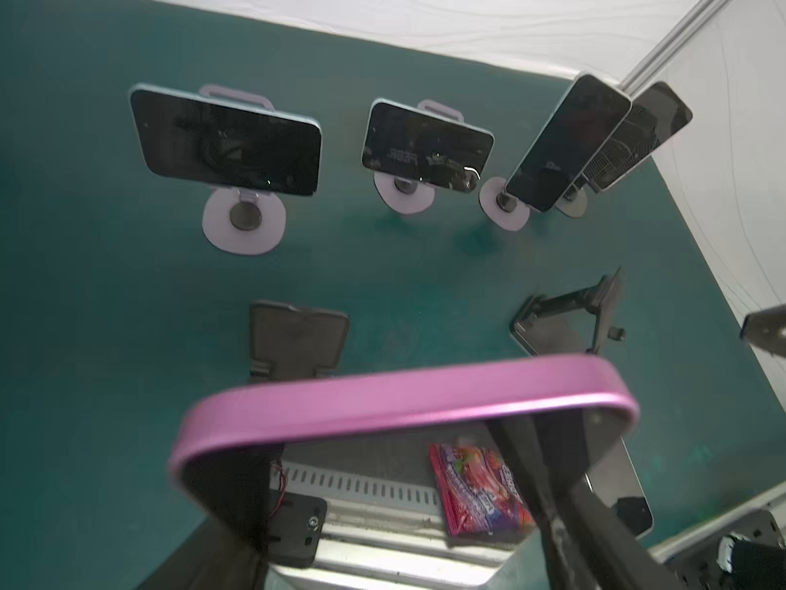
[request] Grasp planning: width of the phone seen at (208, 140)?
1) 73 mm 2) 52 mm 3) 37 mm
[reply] 1)
